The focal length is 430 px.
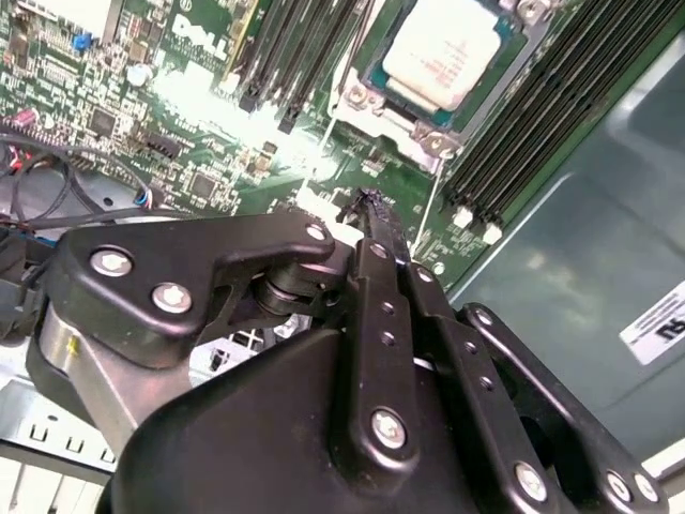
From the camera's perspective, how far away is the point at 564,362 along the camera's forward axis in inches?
6.93

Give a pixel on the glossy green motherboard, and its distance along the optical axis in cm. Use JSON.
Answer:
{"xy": [203, 127], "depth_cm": 22.3}

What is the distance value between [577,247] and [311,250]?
0.487ft

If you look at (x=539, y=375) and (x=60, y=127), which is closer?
(x=539, y=375)

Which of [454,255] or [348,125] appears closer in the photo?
[348,125]

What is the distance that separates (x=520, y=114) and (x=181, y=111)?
0.174m

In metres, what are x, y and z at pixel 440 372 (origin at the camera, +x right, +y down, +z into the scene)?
(0.022, 0.026, 0.092)

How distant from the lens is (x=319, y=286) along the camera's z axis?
0.116 metres

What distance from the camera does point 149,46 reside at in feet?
0.662

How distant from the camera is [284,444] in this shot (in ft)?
0.200

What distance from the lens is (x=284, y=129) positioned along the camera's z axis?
8.04 inches

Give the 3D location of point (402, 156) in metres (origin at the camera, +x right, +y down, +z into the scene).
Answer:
(0.033, -0.052, 0.230)

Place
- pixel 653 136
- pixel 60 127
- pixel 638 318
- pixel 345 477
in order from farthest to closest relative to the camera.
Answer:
pixel 60 127 → pixel 653 136 → pixel 638 318 → pixel 345 477

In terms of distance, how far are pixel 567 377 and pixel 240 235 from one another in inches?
5.82

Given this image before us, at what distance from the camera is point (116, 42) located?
20.1cm

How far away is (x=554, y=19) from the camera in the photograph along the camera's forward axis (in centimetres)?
19.3

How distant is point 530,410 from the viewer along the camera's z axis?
0.104m

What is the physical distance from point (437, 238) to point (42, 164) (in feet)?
0.745
